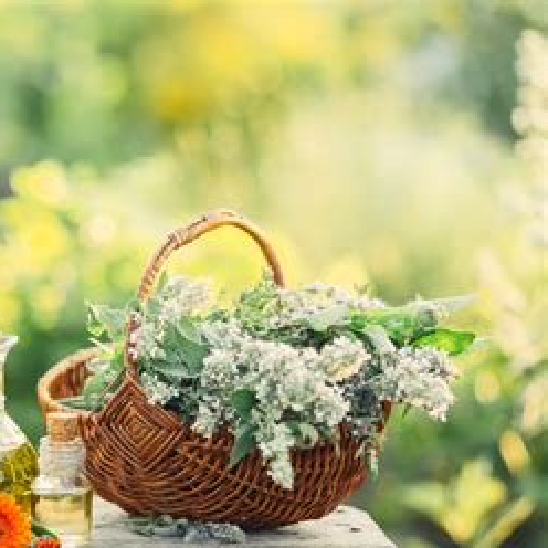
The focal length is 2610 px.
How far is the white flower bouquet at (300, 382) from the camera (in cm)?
190.3
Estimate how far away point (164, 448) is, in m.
1.914
